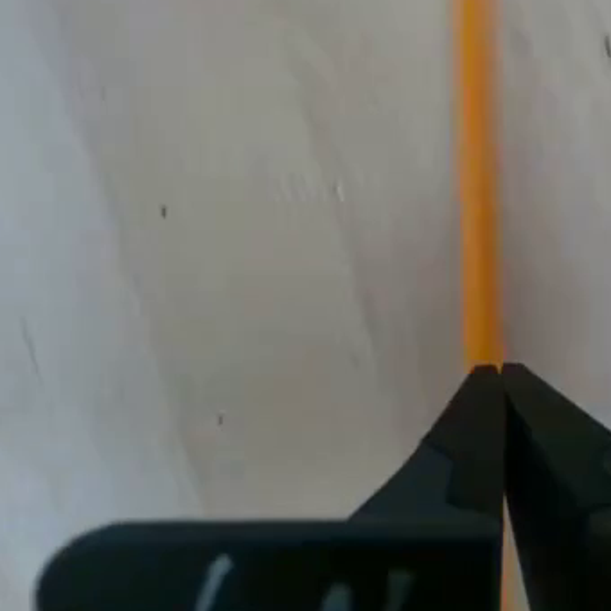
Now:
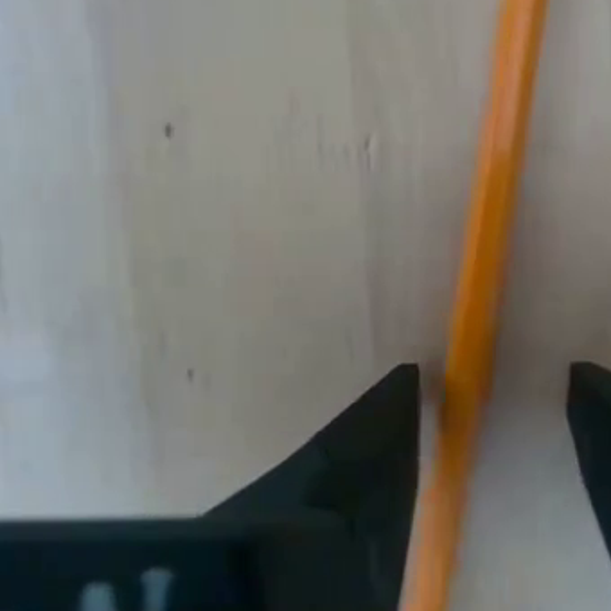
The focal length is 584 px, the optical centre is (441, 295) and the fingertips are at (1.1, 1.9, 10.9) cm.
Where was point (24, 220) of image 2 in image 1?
[48, 311]
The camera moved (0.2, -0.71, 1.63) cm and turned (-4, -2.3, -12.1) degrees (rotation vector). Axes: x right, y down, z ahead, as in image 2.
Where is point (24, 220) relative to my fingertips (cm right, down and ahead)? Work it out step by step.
Same point in image 1: (48, 311)
Lens distortion: small
With the camera's turn undone = (48, 311) rotated by (4, 2.3, 12.1) degrees = (89, 192)
Parallax in x = 89 - 24 = 65 px
Pixels from centre = 89 - 441 = -352 px
Depth = (focal length · move right - pixels from centre · move ahead) / parallax = (584 · 0.2 - (-352) · 1.63) / 65 = (116.8 - (-573.76)) / 65 = 690.56 / 65 = 10.6 cm
Right of the camera = (x - centre x) · depth / focal length = (24 - 441) · 10.6 / 584 = -7.6 cm
Down from the camera = (y - centre y) · depth / focal length = (220 - 295) · 10.6 / 584 = -1.4 cm
From the fingertips = (right, down, depth) - fingertips = (-7.6, -1.4, 10.6) - (1.1, 1.9, 10.9) = (-8.7, -3.3, -0.3) cm
Would closing now pinch that exact spot? no
